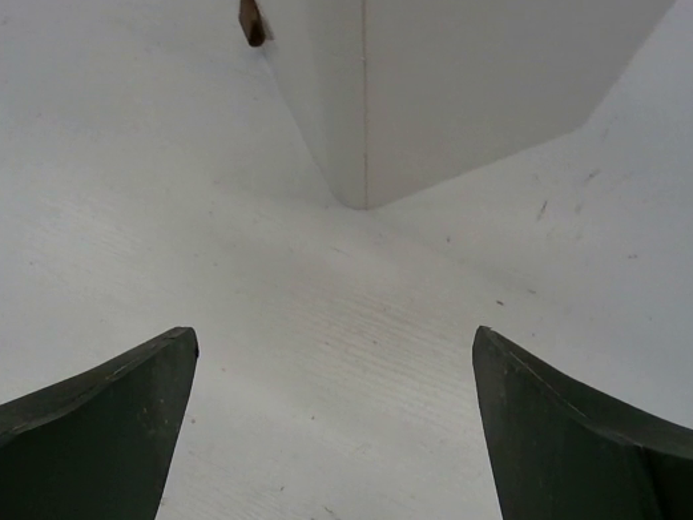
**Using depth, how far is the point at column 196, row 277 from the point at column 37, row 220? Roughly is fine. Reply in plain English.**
The point at column 196, row 277 and the point at column 37, row 220 sit about 12 centimeters from each other.

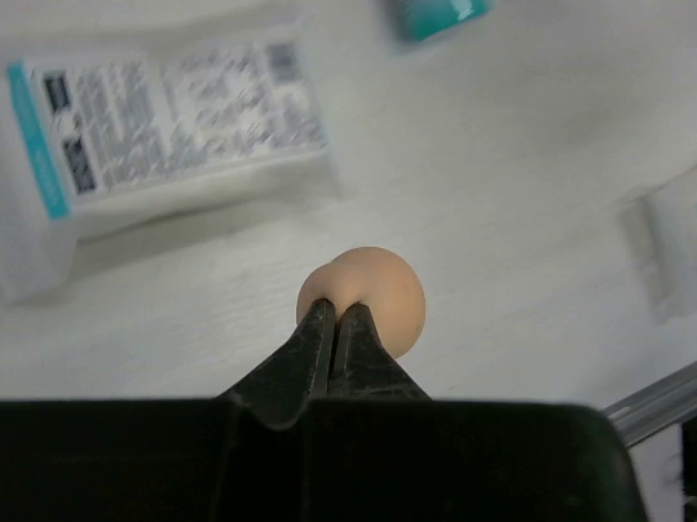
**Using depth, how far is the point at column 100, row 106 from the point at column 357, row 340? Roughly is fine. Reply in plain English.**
The point at column 100, row 106 and the point at column 357, row 340 sit about 16 centimeters from each other.

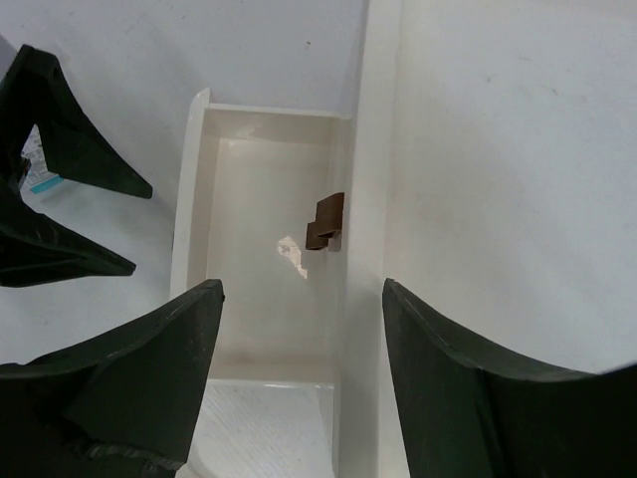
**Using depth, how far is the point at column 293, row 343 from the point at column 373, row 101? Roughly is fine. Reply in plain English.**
The point at column 293, row 343 and the point at column 373, row 101 sit about 28 centimeters from each other.

